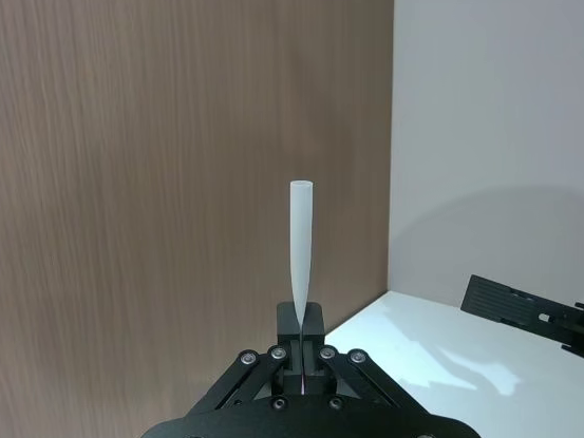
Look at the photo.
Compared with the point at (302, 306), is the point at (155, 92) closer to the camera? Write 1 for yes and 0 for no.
0
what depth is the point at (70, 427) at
36.7 centimetres
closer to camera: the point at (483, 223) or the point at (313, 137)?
the point at (313, 137)
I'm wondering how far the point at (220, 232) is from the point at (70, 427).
23.8 centimetres
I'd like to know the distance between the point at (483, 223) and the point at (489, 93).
21.1 centimetres
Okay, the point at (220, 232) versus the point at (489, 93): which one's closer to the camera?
the point at (220, 232)
